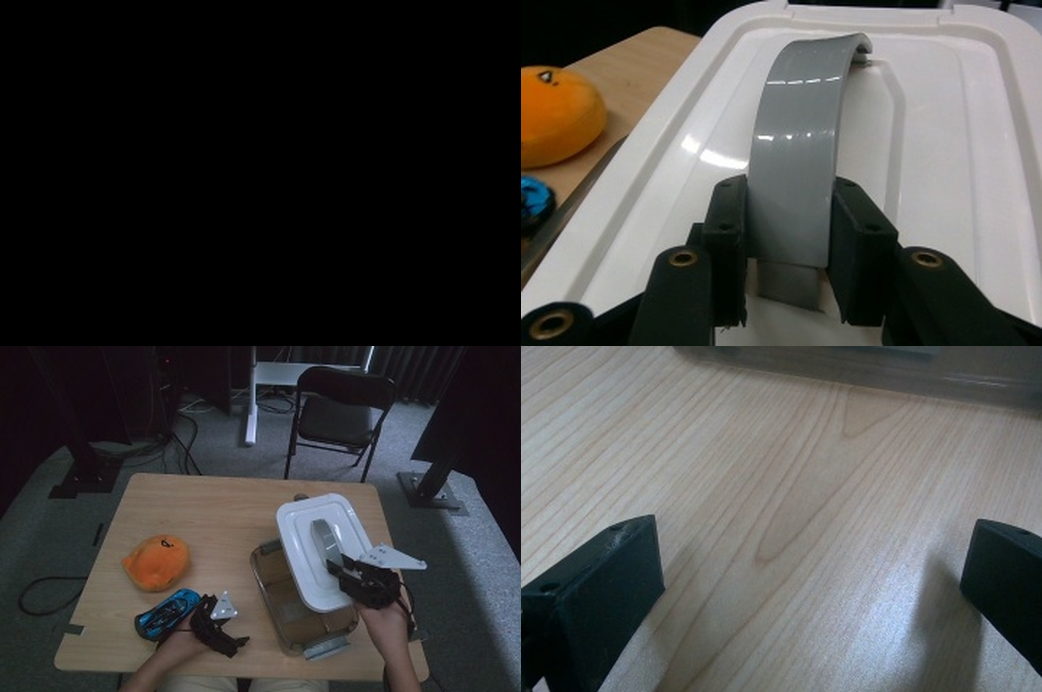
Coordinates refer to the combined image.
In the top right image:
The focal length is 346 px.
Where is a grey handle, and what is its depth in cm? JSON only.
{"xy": [803, 135], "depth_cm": 9.3}
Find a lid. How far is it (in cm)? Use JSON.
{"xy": [952, 158], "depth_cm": 12.8}
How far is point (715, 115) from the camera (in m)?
0.17
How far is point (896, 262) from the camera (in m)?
0.07
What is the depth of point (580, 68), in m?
0.59
